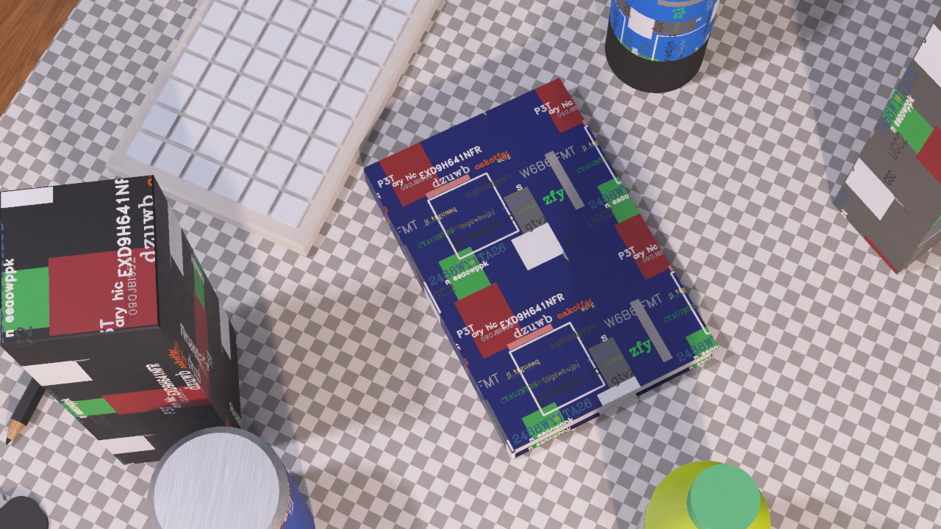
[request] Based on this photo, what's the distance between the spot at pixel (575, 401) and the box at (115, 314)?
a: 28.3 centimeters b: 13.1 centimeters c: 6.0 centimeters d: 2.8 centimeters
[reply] a
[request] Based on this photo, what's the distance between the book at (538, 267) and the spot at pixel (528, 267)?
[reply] 0.5 centimeters
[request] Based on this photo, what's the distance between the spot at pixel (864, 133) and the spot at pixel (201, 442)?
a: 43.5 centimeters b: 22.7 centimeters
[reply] a
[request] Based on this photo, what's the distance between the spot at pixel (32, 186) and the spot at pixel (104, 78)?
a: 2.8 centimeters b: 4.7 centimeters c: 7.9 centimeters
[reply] c
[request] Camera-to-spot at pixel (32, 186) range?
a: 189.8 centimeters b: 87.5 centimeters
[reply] b
